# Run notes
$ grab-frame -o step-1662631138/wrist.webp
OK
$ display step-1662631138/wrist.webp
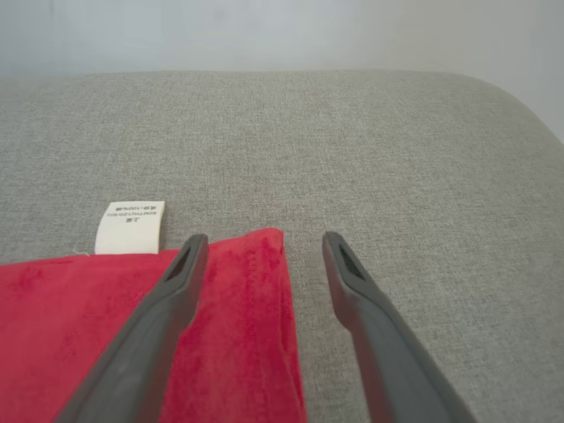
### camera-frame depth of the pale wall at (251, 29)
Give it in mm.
340 mm.

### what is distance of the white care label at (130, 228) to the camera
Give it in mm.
132 mm.

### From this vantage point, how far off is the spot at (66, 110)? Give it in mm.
189 mm.

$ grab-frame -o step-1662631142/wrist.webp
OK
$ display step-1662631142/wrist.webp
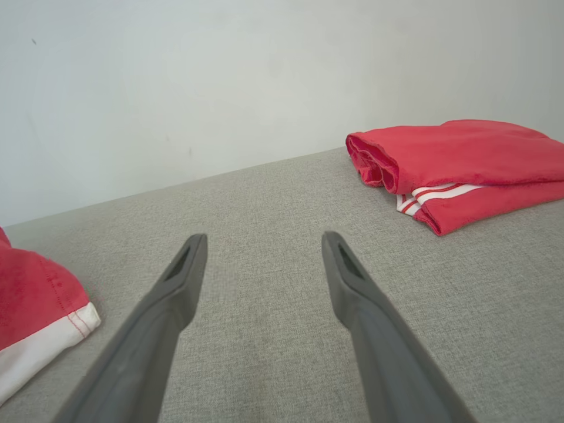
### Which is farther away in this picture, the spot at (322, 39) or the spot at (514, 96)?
The spot at (514, 96).

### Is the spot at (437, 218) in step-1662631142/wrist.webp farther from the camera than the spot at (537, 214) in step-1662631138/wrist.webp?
Yes.

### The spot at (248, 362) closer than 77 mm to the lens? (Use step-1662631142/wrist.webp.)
No.

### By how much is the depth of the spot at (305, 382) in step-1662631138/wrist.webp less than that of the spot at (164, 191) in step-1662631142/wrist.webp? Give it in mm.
300 mm.

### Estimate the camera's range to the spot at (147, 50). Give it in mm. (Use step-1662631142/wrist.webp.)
477 mm.

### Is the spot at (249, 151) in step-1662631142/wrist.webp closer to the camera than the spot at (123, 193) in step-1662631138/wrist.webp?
No.

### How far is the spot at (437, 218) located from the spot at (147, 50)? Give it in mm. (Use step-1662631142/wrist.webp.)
513 mm.

